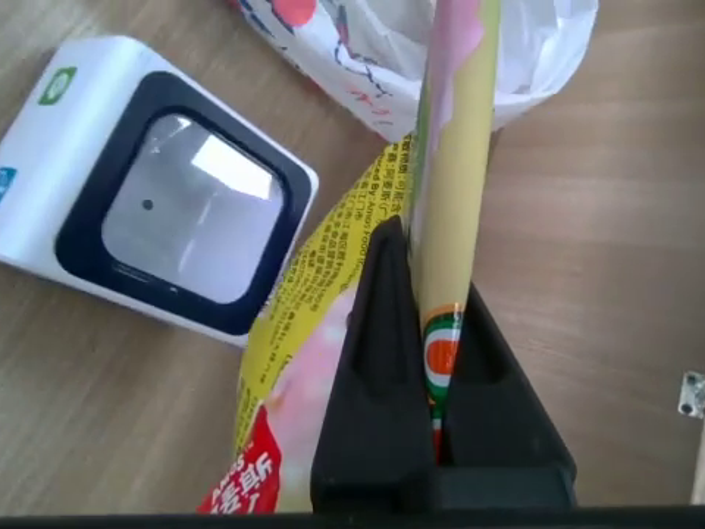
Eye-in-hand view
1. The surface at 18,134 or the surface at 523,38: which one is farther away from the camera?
Checking the surface at 18,134 against the surface at 523,38, the farther from the camera turns out to be the surface at 523,38.
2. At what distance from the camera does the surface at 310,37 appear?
From where the picture was taken, the surface at 310,37 is about 20.9 centimeters away.
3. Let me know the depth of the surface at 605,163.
The surface at 605,163 sits 46.5 centimeters from the camera.
